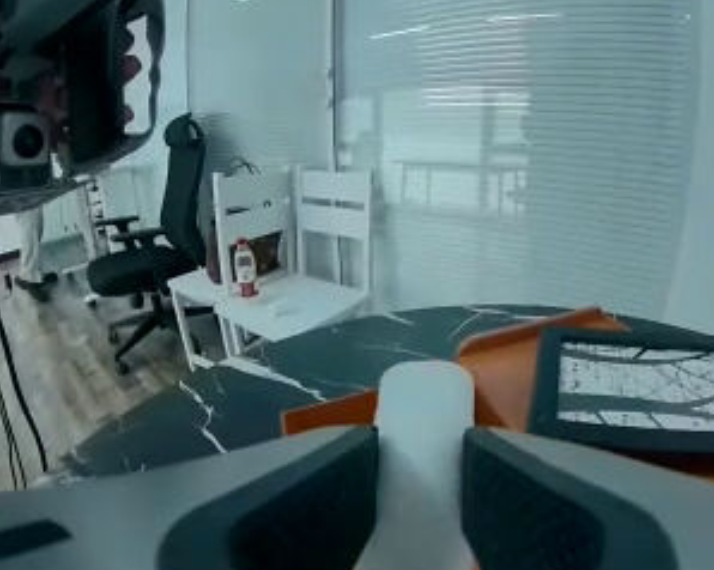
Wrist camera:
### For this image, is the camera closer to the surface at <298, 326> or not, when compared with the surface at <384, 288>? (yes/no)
Yes

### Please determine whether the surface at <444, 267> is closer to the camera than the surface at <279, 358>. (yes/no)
No

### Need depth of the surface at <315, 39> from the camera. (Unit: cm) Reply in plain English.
The scene depth at the surface at <315, 39> is 115.6cm.

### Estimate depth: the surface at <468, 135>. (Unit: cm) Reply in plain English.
The distance between the camera and the surface at <468, 135> comes out to 95.9cm.

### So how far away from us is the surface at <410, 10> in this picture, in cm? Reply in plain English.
Along the camera's viewing axis, the surface at <410, 10> is 91.5cm out.

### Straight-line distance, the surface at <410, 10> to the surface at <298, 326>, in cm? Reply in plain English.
The segment joining the surface at <410, 10> and the surface at <298, 326> has a length of 103.3cm.

